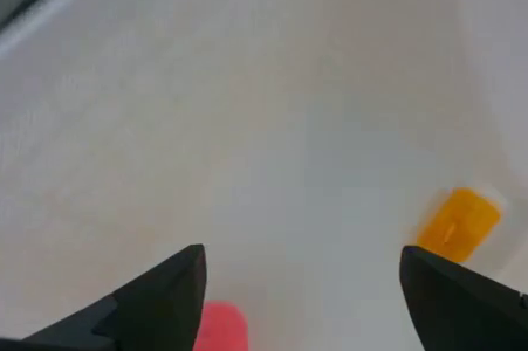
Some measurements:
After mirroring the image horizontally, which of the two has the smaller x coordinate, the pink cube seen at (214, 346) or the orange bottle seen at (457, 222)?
the orange bottle
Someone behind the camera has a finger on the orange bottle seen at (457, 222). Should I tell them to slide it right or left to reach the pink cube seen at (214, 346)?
left
